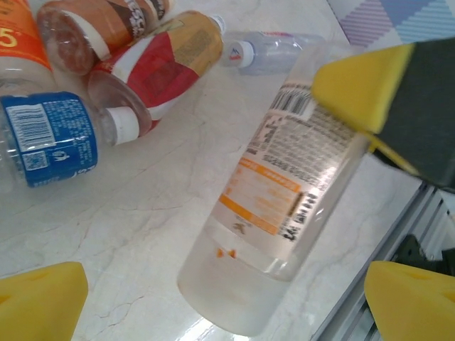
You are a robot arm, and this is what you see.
Query: Which side edge, right or left, would the orange-label bottle at (19, 35) leave the frame through if it took the longest horizontal path out?
Result: Right.
Query: A person stands across from the camera looking straight at it. To that person, is the pale plastic bottle at (240, 266) on the right or left side of the orange-label bottle at (19, 35)?
Result: Left.
